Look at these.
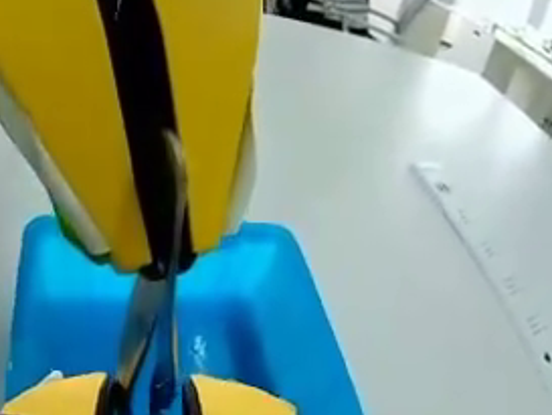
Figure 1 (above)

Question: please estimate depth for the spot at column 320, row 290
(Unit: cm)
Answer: around 25.8 centimetres

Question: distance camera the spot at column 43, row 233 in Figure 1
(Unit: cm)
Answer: around 15.2 centimetres

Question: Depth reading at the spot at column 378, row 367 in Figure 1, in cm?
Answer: around 22.9 centimetres

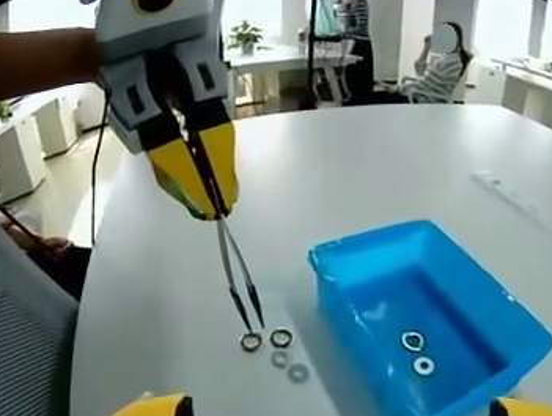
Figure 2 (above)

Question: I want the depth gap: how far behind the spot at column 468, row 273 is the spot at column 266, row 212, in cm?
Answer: around 18.4 centimetres

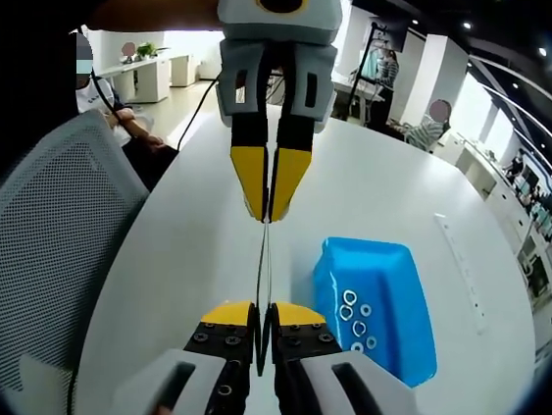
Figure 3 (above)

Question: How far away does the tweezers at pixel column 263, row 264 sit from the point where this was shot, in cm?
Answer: around 23.1 centimetres

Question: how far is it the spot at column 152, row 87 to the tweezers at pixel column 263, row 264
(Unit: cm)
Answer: around 348.3 centimetres

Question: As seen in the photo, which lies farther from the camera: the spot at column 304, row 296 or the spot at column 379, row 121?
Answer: the spot at column 379, row 121

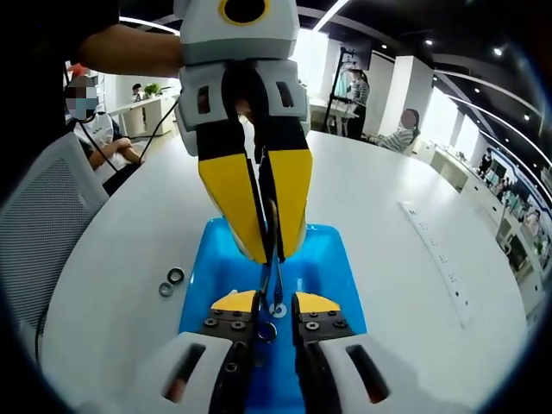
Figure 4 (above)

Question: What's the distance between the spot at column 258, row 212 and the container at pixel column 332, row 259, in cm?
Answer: around 11.4 centimetres

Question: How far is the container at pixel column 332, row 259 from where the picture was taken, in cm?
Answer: around 16.0 centimetres

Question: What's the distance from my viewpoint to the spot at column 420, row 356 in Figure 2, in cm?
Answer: around 21.4 centimetres

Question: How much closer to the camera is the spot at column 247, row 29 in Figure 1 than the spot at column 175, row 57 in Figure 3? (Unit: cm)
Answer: 252.5 centimetres

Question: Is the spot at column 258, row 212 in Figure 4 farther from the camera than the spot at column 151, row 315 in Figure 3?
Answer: nope

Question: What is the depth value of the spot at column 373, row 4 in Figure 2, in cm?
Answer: around 367.3 centimetres

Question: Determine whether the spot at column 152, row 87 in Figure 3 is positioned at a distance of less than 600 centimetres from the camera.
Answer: yep

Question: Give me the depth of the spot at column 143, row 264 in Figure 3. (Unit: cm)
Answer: around 19.3 centimetres

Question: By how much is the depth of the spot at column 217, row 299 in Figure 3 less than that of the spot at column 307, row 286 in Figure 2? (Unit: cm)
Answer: 10.9 centimetres

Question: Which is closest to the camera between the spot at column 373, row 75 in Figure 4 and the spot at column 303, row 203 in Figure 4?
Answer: the spot at column 303, row 203 in Figure 4

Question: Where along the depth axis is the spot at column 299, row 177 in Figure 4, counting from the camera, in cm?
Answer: around 7.9 centimetres

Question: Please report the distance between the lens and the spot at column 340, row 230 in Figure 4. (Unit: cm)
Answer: around 24.6 centimetres

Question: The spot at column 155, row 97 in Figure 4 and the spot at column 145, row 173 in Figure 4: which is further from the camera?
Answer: the spot at column 155, row 97 in Figure 4

